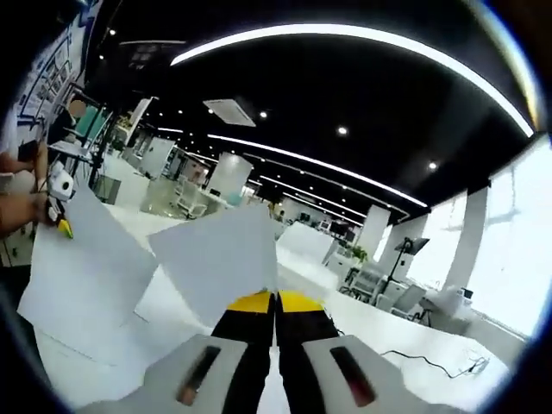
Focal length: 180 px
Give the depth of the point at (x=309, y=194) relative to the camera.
561.1 cm
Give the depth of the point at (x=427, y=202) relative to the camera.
328.6 cm
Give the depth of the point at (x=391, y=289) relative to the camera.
228.7 cm
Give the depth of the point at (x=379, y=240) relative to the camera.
492.4 cm
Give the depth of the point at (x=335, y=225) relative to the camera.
555.4 cm
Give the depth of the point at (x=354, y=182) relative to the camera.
492.9 cm
